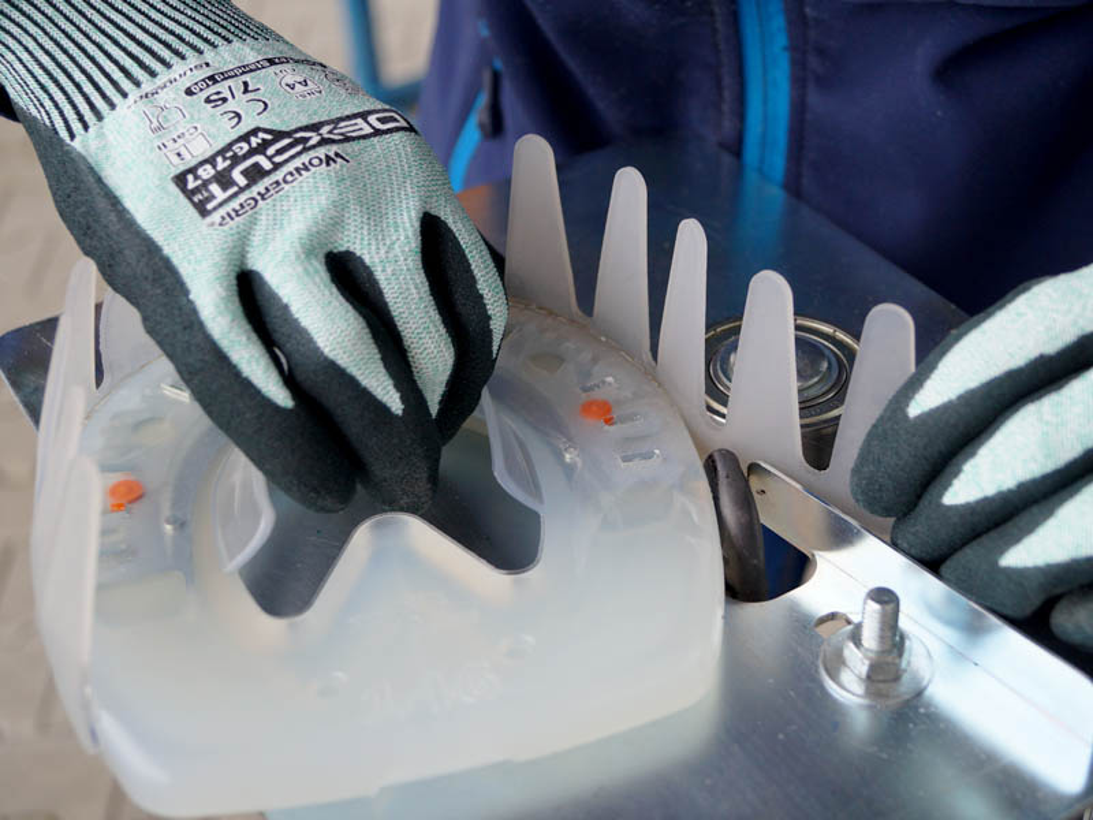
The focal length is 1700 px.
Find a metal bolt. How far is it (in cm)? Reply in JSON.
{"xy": [876, 655], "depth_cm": 34.8}
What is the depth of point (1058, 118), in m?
0.477
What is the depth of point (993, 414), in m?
0.341
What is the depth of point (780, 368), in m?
0.377
